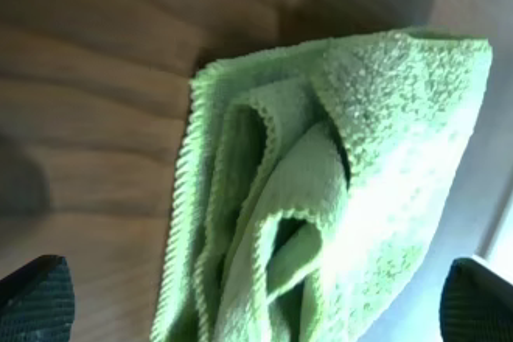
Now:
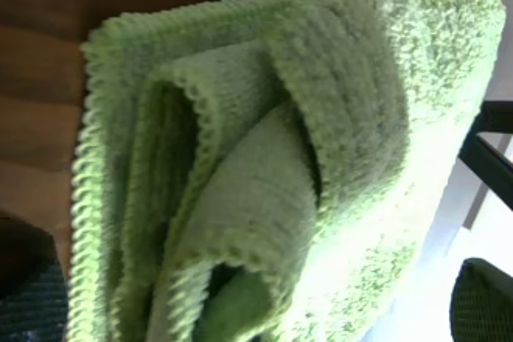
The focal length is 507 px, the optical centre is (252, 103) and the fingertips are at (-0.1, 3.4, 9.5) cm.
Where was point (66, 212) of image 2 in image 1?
[169, 196]
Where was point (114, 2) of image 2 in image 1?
[213, 52]
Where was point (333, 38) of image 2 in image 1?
[357, 75]
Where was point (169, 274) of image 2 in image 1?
[255, 226]
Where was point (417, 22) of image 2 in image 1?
[417, 63]
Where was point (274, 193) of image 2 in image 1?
[320, 177]
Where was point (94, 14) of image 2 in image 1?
[200, 61]
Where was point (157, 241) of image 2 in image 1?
[231, 220]
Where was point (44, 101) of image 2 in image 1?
[164, 117]
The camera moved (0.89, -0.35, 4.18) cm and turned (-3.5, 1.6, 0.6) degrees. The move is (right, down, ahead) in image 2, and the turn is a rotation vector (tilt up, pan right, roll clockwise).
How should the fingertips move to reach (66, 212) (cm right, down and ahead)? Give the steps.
In image 1: (169, 196)
Lens distortion: small
Corrected for the turn = (169, 196) rotated by (3.5, -1.6, -0.6) degrees = (156, 166)
Disparity in x = 156 - 66 = 90 px
Pixels from centre = 156 - 252 = -96 px
Depth = (focal length * move right - pixels from centre * move ahead) / disparity = (507 * 0.89 - (-96) * 4.18) / 90 = (451.23 - (-401.28)) / 90 = 852.51 / 90 = 9.5 cm
Right of the camera = (x - centre x) * depth / focal length = (66 - 252) * 9.5 / 507 = -3.5 cm
Down from the camera = (y - centre y) * depth / focal length = (212 - 103) * 9.5 / 507 = 2.0 cm
From the fingertips = (right, down, depth) - fingertips = (-3.5, 2.0, 9.5) - (-0.1, 3.4, 9.5) = (-3.4, -1.4, 0.0) cm
Would closing now pinch that exact spot? maybe
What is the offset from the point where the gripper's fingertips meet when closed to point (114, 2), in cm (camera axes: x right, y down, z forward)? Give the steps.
In image 1: (213, 52)
Lens distortion: small
Corrected for the turn = (213, 52) rotated by (3.5, -1.6, -0.6) degrees = (198, 21)
Disparity in x = 198 - 114 = 84 px
Pixels from centre = 198 - 252 = -54 px
Depth = (focal length * move right - pixels from centre * move ahead) / disparity = (507 * 0.89 - (-54) * 4.18) / 84 = (451.23 - (-225.72)) / 84 = 676.95 / 84 = 8.1 cm
Right of the camera = (x - centre x) * depth / focal length = (114 - 252) * 8.1 / 507 = -2.2 cm
Down from the camera = (y - centre y) * depth / focal length = (2 - 103) * 8.1 / 507 = -1.6 cm
From the fingertips = (right, down, depth) - fingertips = (-2.2, -1.6, 8.1) - (-0.1, 3.4, 9.5) = (-2.1, -5.0, -1.4) cm
Would closing now pinch that exact spot? no
